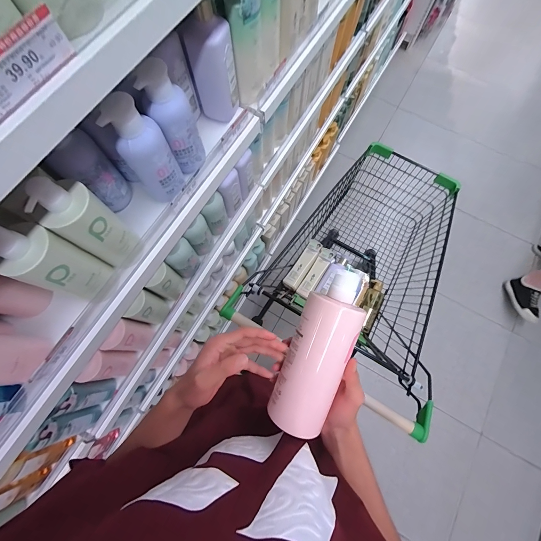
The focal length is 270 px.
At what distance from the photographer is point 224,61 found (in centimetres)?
51.9

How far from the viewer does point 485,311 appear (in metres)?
1.599

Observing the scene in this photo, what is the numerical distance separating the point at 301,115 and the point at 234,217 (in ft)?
1.564

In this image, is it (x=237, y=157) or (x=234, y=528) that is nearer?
(x=234, y=528)

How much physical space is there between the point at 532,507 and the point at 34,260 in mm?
2241

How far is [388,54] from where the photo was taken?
74.83 inches

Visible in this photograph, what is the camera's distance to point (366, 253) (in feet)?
4.083

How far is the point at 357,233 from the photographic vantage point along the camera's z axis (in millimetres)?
1231

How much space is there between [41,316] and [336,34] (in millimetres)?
1190

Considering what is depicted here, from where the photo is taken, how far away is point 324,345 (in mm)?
348

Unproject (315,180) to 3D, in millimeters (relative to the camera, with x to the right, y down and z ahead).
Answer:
(271, -543, 1644)

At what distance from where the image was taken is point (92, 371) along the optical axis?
592 millimetres

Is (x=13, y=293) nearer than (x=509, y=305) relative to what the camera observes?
Yes

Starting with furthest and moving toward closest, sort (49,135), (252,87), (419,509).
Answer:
(419,509) → (252,87) → (49,135)

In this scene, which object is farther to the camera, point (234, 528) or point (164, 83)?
point (164, 83)

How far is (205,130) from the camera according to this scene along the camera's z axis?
658 mm

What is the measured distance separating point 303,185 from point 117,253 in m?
1.143

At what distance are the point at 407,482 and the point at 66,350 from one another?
1.637 metres

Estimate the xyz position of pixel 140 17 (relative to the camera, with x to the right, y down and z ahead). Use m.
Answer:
(-0.139, -0.272, 0.291)

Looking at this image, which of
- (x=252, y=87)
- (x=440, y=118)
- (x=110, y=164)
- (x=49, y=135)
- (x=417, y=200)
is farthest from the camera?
(x=440, y=118)

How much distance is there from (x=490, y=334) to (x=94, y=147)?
187.6 centimetres

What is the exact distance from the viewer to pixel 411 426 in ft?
1.888

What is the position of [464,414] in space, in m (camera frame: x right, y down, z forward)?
(1.012, 0.752, 1.414)
